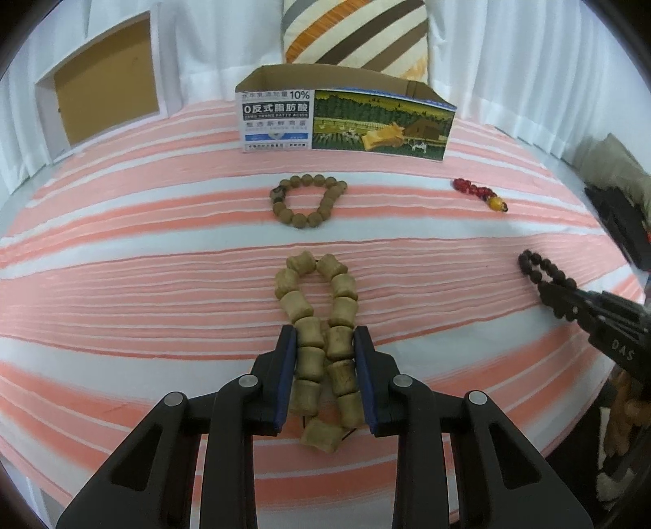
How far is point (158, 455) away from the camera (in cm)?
4.0

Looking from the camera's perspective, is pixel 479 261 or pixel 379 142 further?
pixel 379 142

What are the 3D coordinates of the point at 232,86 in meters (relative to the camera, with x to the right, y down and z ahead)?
(-0.217, -0.436, 0.456)

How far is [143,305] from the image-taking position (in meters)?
0.134

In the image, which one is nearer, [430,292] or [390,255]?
[430,292]

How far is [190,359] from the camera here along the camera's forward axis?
0.117 meters

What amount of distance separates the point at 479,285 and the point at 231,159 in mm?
286

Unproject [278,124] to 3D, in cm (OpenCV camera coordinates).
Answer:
(-5.2, -16.8, 25.4)

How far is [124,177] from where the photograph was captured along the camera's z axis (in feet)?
0.804

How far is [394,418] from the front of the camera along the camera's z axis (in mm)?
63

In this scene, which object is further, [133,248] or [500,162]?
[500,162]

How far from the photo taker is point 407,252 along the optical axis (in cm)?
18.1

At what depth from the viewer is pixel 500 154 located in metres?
0.408

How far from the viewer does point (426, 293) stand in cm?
15.6

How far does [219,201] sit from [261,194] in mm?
39

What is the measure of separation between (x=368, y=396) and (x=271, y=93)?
0.285 metres

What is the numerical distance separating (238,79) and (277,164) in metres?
0.414
